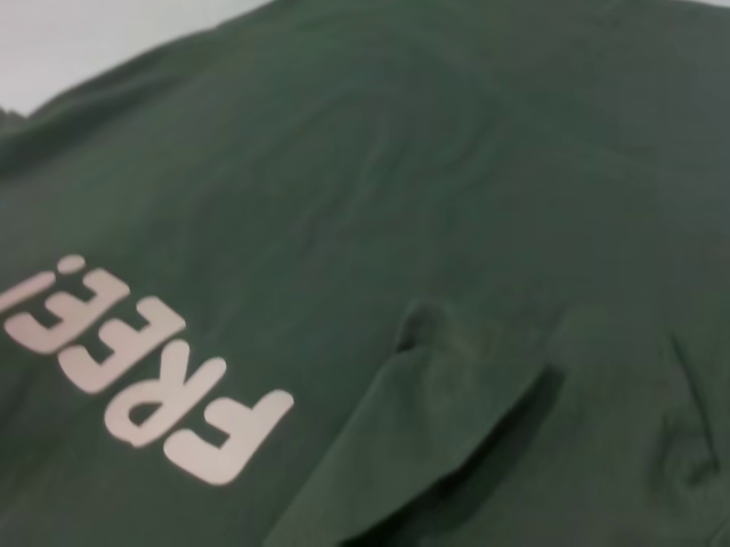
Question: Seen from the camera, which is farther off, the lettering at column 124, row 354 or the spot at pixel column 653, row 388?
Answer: lettering at column 124, row 354

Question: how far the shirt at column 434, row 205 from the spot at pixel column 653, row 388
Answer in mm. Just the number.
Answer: 156

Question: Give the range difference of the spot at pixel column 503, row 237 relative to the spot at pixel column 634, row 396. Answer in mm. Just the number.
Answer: 85

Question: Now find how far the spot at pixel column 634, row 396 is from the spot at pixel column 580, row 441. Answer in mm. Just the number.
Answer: 32

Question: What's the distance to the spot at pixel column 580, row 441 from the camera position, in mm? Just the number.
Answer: 257

